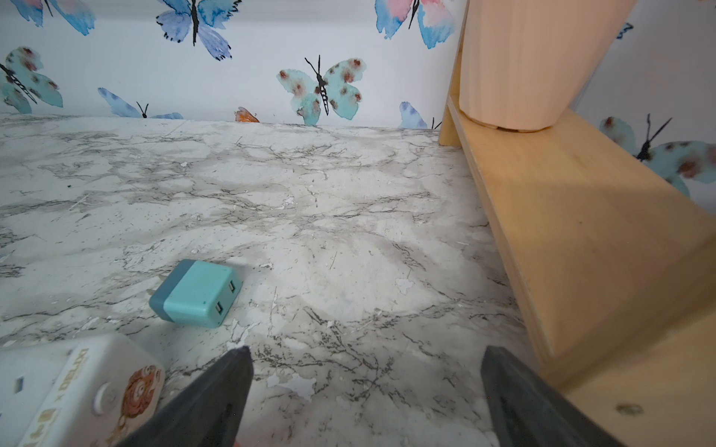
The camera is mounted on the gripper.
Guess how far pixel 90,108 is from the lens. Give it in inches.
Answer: 18.8 in
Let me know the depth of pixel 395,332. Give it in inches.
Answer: 7.5 in
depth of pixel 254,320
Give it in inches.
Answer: 7.7 in
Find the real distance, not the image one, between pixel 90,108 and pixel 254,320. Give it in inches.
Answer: 23.0 in
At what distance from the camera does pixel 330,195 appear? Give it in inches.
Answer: 12.3 in
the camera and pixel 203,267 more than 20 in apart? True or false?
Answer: false
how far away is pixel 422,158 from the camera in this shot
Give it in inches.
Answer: 14.9 in
